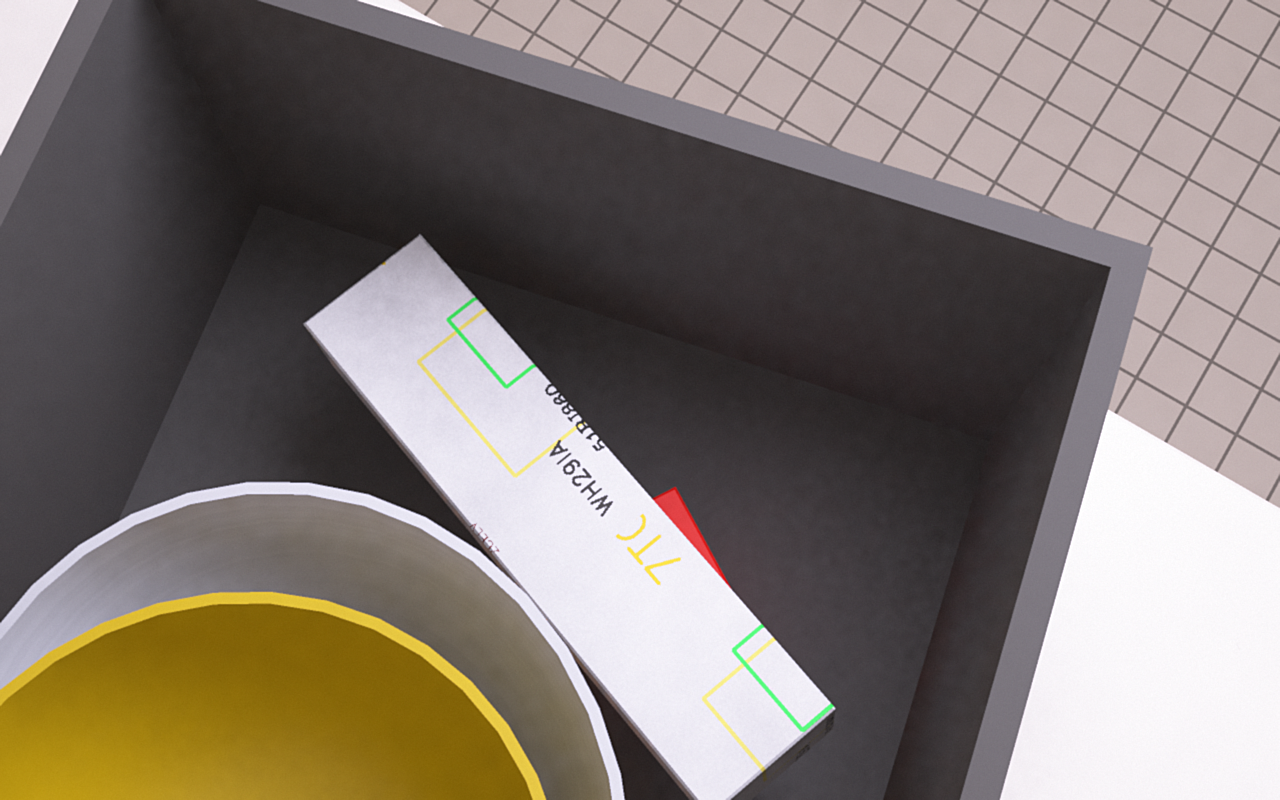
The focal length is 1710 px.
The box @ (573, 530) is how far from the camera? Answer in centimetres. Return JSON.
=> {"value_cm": 51}
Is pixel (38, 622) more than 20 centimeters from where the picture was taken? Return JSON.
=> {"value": true}
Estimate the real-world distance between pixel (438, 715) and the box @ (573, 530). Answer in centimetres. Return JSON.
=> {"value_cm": 8}
